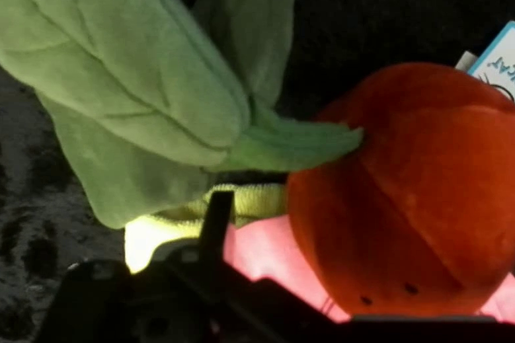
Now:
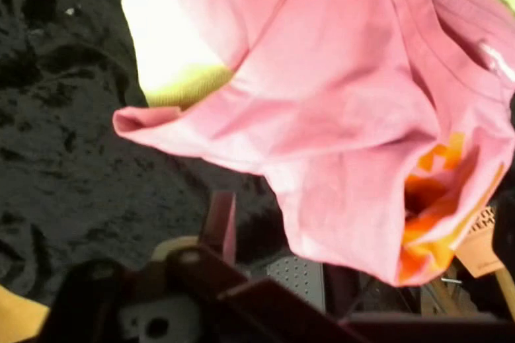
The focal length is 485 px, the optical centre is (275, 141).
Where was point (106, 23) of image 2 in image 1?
hidden
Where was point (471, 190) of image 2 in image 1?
out of view
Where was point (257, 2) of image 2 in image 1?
hidden
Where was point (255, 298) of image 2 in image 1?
on the gripper
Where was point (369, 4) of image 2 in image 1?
hidden
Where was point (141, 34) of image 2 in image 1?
hidden
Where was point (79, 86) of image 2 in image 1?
hidden
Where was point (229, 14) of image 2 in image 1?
hidden
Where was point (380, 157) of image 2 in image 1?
out of view
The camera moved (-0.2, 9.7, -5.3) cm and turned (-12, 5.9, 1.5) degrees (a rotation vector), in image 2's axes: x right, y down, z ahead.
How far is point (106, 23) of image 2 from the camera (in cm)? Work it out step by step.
Match in image 1: hidden, so can't triangulate
Depth ≈ 31.2 cm
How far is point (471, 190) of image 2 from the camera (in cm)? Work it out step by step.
Match in image 1: out of view, so can't triangulate
Depth ≈ 28.3 cm
